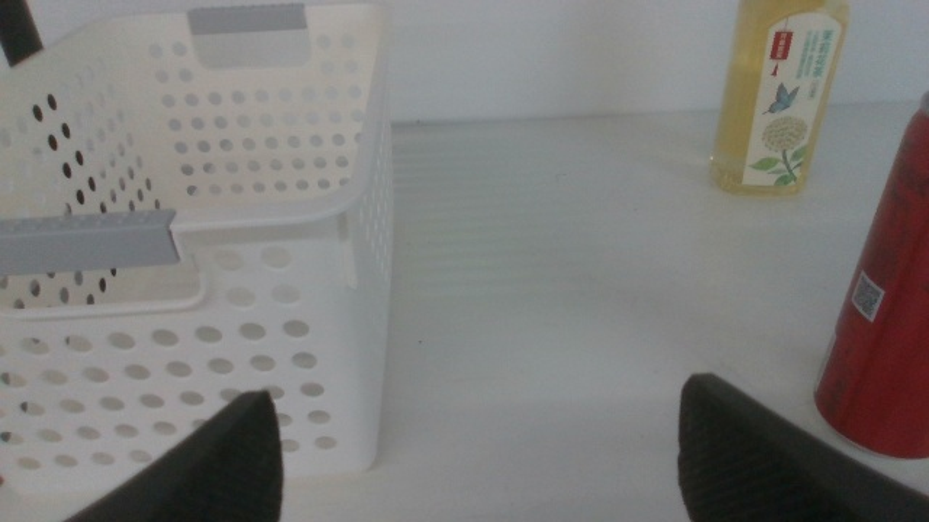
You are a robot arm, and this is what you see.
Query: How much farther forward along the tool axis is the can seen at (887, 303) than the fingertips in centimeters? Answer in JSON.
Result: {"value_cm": 13.1}
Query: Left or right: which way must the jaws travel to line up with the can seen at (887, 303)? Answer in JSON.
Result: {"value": "right"}
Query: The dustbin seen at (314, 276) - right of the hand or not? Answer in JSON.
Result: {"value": false}
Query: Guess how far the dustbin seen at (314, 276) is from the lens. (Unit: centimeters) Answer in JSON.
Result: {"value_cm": 22.0}
